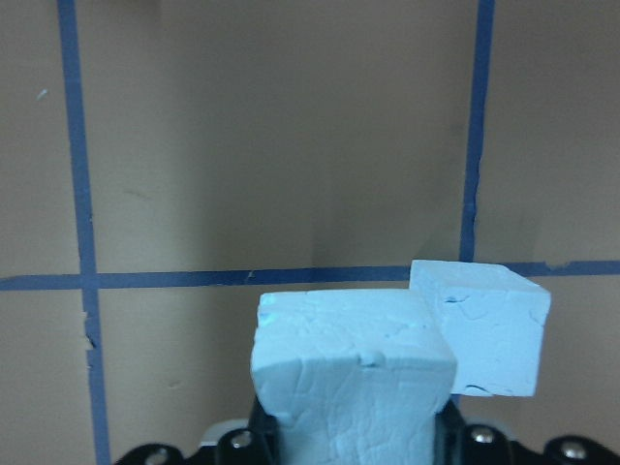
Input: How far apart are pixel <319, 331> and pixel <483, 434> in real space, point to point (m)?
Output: 0.062 meters.
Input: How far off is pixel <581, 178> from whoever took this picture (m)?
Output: 0.286 meters.
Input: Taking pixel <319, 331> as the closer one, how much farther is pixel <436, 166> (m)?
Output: 0.124 meters.
